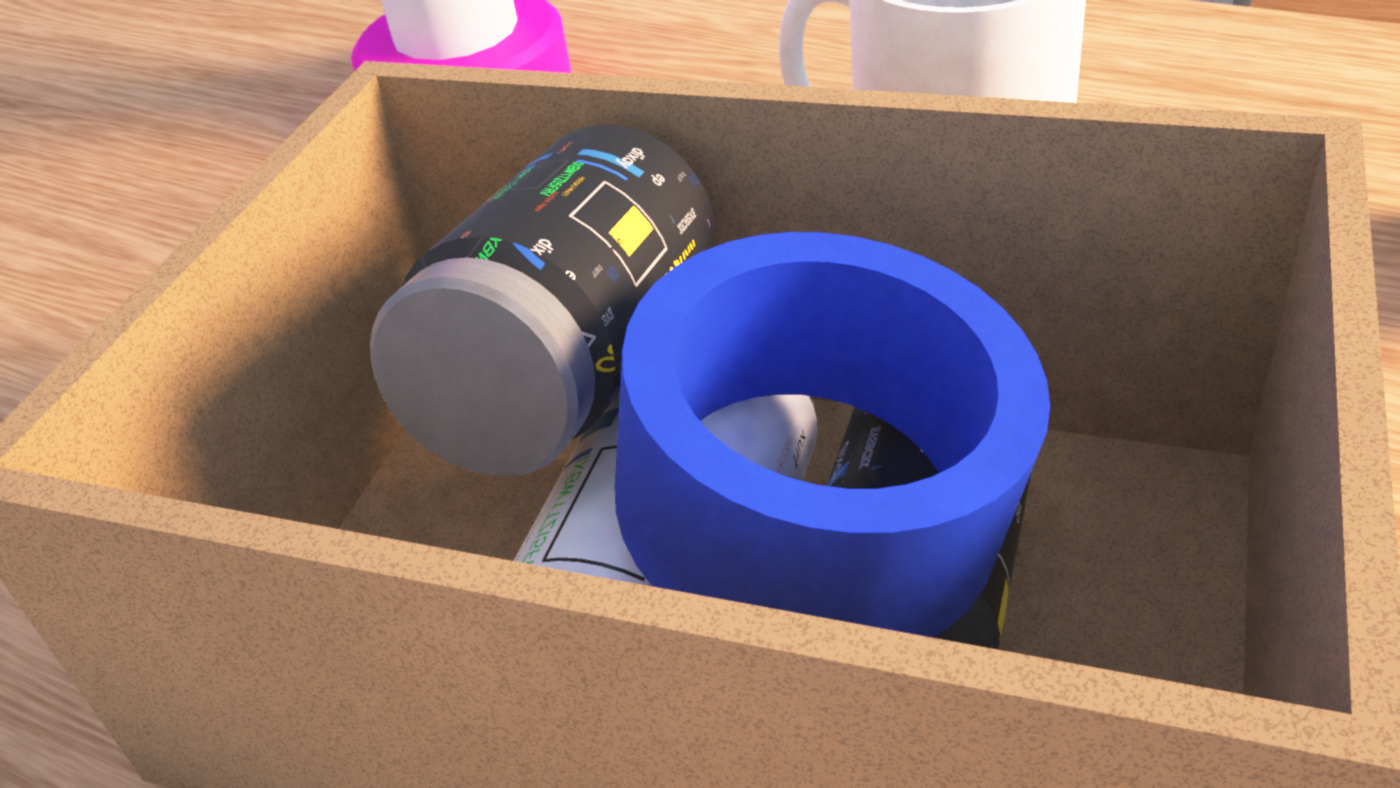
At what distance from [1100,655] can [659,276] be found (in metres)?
0.16

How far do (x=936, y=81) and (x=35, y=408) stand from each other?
0.30 metres

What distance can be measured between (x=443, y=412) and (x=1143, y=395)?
0.22m

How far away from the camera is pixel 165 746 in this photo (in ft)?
1.15

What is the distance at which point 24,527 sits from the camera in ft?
0.96

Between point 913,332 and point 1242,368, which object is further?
point 1242,368

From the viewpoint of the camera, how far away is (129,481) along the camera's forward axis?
339 millimetres

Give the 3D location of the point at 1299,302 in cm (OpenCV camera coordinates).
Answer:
(15.8, -2.4, 34.4)

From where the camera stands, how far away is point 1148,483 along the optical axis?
41.1cm

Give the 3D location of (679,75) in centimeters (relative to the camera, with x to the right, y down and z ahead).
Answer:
(-1.0, -15.9, 65.3)

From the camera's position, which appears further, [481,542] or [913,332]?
[481,542]

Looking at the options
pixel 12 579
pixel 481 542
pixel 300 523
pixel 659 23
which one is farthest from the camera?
pixel 659 23

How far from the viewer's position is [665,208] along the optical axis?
370 millimetres

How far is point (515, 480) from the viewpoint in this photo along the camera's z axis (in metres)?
0.44

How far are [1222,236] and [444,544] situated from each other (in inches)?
10.03

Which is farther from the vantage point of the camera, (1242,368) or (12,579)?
(1242,368)

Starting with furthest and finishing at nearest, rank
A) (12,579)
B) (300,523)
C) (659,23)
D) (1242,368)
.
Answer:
(659,23) → (1242,368) → (12,579) → (300,523)

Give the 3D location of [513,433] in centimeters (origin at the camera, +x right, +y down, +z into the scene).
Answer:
(-4.7, 1.0, 32.8)

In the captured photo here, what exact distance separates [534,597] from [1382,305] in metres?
0.36

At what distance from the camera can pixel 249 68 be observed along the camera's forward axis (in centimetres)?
71.2

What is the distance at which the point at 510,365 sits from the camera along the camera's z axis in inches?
12.49

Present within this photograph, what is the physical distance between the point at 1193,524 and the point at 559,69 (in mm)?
379

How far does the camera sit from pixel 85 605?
309 mm
